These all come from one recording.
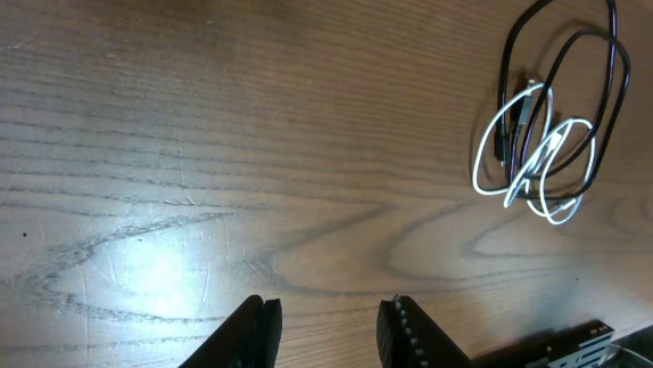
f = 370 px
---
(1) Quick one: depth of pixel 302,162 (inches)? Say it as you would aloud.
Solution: Nine inches
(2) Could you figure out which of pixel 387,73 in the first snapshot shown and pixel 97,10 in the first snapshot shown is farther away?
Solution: Pixel 387,73 in the first snapshot shown
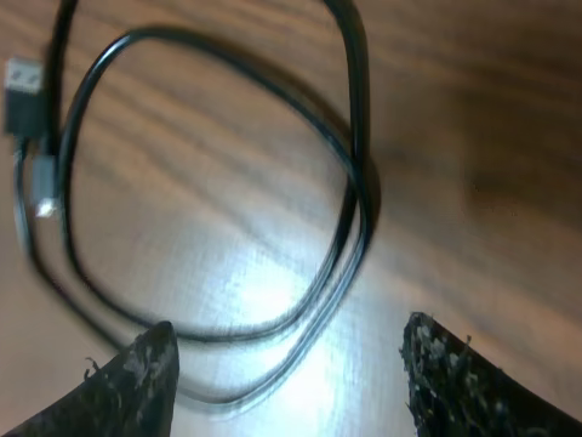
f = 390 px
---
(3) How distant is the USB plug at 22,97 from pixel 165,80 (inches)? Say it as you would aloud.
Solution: Three inches
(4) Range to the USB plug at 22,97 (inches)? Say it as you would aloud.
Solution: Seven inches
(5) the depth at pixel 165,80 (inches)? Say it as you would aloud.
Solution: Six inches
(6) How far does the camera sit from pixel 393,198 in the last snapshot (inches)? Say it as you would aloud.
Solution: Five inches
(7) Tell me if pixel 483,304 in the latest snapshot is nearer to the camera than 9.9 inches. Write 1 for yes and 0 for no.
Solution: 1
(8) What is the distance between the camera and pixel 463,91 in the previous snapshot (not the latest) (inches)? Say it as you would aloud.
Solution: Ten inches
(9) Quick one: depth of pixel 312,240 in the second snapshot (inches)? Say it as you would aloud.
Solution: Six inches
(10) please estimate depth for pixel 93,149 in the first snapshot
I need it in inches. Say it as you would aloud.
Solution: Seven inches
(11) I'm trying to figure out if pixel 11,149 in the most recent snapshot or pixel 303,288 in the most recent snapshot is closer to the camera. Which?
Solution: Pixel 303,288 in the most recent snapshot
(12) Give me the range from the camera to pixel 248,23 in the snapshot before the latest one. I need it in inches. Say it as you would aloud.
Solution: Seven inches
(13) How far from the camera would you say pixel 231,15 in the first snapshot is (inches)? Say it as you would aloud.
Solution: Seven inches
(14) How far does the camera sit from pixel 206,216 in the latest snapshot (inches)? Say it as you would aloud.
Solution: Six inches
